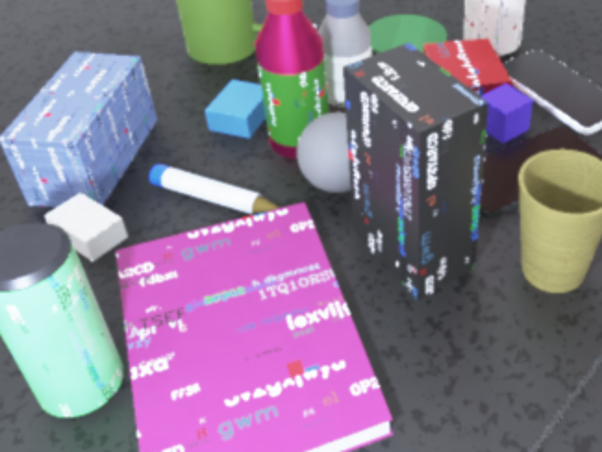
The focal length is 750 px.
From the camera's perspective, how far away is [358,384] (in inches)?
20.33

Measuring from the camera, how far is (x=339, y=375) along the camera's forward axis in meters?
0.523

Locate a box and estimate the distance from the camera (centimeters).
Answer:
(415, 165), 49.0 centimeters

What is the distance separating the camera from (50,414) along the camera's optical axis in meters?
0.551

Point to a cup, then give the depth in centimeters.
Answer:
(556, 234), 51.6 centimeters

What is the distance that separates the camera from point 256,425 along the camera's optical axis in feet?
1.661

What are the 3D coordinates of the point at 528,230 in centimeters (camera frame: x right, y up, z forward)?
(16.9, -0.4, 53.9)

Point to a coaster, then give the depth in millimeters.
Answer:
(404, 30), 863 millimeters

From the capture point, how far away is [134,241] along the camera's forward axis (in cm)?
66.3

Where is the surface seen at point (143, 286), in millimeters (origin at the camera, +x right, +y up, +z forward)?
(-112, -42, 601)

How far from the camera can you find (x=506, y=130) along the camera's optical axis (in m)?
0.696

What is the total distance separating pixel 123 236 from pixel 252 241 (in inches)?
4.43

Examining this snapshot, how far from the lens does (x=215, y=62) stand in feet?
2.774

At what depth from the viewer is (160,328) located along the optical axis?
57.1 cm

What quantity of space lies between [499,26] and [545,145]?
0.173m
